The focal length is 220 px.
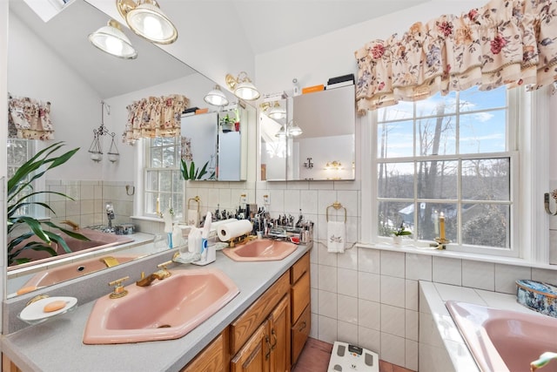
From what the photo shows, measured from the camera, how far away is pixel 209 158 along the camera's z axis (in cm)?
171

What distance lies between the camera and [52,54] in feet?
2.85

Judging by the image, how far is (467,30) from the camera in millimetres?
1341

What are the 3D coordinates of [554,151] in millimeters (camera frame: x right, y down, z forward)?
(1631, -206, 1293)

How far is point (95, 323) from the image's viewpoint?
0.73 m

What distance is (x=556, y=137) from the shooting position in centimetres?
128

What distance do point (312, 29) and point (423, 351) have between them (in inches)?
100

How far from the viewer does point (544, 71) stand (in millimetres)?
1233

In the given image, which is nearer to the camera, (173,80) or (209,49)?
(173,80)

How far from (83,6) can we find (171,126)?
61 centimetres

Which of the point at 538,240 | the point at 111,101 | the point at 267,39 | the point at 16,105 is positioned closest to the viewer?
the point at 16,105

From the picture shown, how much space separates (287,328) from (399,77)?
6.02 ft

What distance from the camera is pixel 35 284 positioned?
0.80 meters

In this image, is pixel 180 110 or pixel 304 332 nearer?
pixel 180 110

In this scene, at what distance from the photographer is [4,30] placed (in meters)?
0.74

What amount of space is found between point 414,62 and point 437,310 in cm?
154

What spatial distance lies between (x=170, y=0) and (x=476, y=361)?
2402 millimetres

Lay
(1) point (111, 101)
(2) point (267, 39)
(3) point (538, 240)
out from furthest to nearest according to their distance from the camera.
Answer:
1. (2) point (267, 39)
2. (3) point (538, 240)
3. (1) point (111, 101)

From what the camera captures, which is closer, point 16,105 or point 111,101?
point 16,105

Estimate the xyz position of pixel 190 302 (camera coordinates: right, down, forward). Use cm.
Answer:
(-43, 57, 107)

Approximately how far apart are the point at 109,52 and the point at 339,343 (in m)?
2.42

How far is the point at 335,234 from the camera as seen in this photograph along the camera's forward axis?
1769mm

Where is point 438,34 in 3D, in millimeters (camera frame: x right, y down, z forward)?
(1025, -972, 1405)
